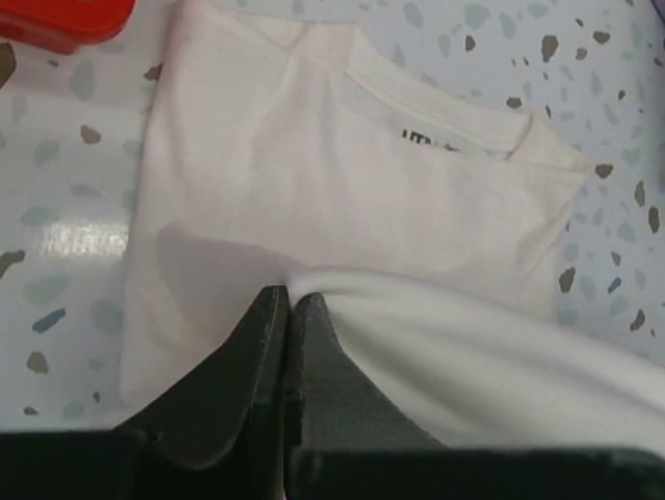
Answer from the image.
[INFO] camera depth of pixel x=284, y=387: 96 mm
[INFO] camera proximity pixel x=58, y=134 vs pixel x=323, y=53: pixel x=58, y=134
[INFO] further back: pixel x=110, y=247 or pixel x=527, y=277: pixel x=527, y=277
